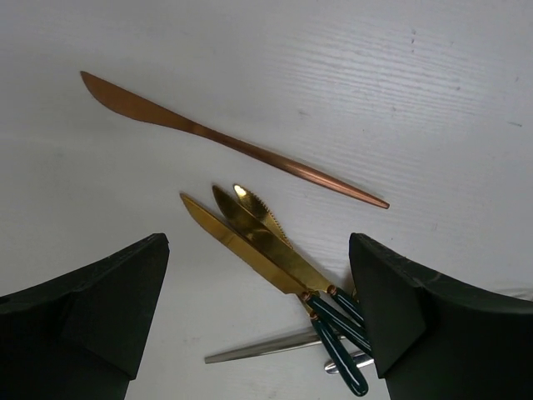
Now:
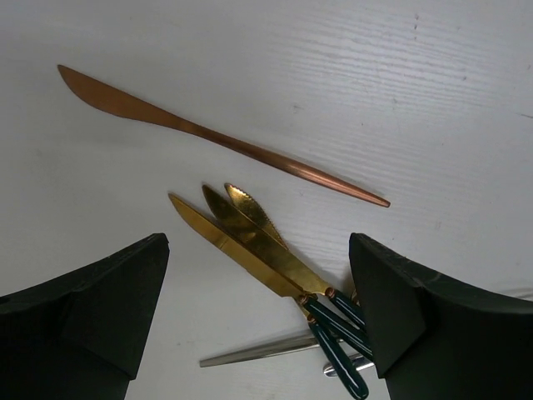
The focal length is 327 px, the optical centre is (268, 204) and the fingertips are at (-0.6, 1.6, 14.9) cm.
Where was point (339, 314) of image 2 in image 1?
[341, 311]
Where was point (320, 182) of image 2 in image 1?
[323, 184]
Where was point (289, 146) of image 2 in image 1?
[294, 150]
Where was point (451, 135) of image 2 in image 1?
[447, 141]
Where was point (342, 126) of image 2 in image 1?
[344, 131]
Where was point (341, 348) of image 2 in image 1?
[343, 345]
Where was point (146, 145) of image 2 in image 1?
[156, 147]
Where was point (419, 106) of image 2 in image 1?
[416, 114]
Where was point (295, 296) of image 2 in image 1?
[298, 293]
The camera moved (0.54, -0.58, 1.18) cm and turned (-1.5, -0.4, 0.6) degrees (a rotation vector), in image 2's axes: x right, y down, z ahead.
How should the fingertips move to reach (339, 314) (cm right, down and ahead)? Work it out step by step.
Same point in image 1: (341, 311)
Lens distortion: small
Without the rotation = (341, 311) rotated by (1.5, 0.4, -0.6) degrees = (344, 301)
Shift in y = 301 − 314 = -13 px
Pixels from centre = 301 − 204 = 97 px
Depth = (focal length × move down − pixels from centre × move ahead) / shift = (327 × (-0.58) − 97 × 1.18) / (-13) = (-189.66 − 114.46) / (-13) = -304.12 / (-13) = 23.4 cm
Right of the camera = (x − centre x) × depth / focal length = (339 − 268) × 23.4 / 327 = 5.1 cm
Down from the camera = (y − centre y) × depth / focal length = (314 − 204) × 23.4 / 327 = 7.9 cm
From the fingertips = (right, down, depth) − fingertips = (5.1, 7.9, 23.4) − (-0.6, 1.6, 14.9) = (5.7, 6.3, 8.5) cm
Between the fingers? no
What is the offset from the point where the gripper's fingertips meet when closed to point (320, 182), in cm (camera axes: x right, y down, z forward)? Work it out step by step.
Same point in image 1: (323, 184)
Lens distortion: small
Without the rotation = (323, 184) rotated by (1.5, 0.4, -0.6) degrees = (325, 175)
Shift in y = 175 − 182 = -7 px, too small to triangulate
Estimated depth ≈ 21.0 cm
Right of the camera = (x − centre x) × depth / focal length = (320 − 268) × 21.0 / 327 = 3.3 cm
Down from the camera = (y − centre y) × depth / focal length = (182 − 204) × 21.0 / 327 = -1.4 cm
From the fingertips = (right, down, depth) − fingertips = (3.3, -1.4, 21.0) − (-0.6, 1.6, 14.9) = (3.9, -3.0, 6.1) cm
Between the fingers? no
